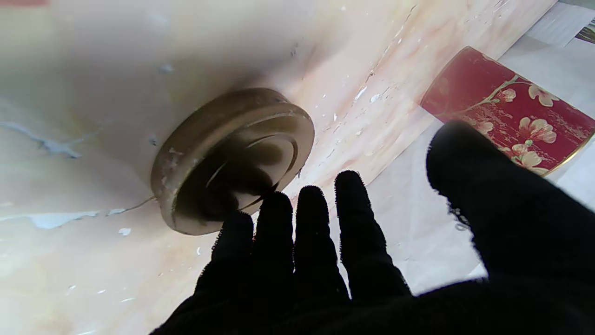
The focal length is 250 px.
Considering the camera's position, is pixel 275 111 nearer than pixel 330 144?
Yes

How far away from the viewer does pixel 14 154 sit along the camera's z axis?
76mm

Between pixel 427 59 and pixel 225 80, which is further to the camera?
pixel 427 59

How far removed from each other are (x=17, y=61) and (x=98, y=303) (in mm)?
156

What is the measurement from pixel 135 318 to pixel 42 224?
15.2cm

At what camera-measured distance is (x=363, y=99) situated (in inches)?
9.00

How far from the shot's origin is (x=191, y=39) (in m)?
0.090

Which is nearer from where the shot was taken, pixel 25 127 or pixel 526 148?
pixel 25 127

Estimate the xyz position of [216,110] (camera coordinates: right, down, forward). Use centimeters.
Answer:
(-3.7, -2.3, 10.9)

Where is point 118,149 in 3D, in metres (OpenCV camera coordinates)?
(-0.071, -0.006, 0.098)

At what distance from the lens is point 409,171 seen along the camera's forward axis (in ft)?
1.853

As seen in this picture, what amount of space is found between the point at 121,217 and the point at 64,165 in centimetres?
4.3

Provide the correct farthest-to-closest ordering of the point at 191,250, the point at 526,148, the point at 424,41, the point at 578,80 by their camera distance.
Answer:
the point at 578,80 > the point at 526,148 > the point at 424,41 > the point at 191,250

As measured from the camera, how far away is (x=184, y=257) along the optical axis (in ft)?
0.638

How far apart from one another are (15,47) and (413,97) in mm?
351

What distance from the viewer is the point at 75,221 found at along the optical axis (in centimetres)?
10.6

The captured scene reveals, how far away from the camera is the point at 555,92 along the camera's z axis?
0.578 metres

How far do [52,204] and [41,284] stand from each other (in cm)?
5.3

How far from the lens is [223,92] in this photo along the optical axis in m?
0.115

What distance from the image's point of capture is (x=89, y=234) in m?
0.116

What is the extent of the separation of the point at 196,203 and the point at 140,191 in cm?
3.2

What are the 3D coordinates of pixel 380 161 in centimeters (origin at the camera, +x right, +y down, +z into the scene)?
(15.1, -0.6, 49.0)

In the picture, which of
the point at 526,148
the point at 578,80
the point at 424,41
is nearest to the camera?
the point at 424,41
